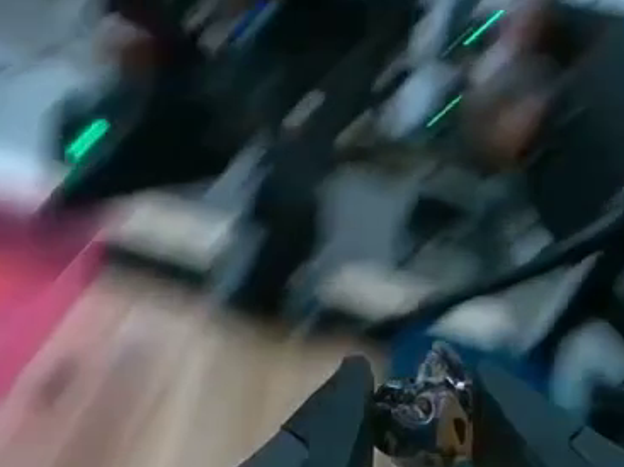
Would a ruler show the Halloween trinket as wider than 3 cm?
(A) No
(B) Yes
A

